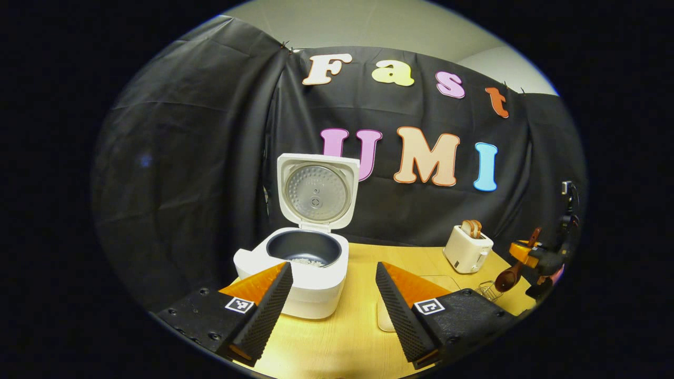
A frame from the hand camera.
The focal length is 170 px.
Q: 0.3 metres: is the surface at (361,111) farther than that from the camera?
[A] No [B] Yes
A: [B]
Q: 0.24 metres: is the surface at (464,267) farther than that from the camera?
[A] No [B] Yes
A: [B]
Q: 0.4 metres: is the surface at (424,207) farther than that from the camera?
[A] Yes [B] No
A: [A]
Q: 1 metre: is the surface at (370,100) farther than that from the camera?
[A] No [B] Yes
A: [A]
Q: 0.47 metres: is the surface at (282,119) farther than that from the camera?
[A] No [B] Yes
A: [B]
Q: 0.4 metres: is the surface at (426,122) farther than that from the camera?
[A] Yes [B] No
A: [A]
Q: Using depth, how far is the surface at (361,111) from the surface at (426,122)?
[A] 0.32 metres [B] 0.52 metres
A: [A]
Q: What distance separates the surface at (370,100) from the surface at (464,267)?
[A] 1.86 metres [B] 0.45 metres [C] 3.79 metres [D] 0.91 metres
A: [D]
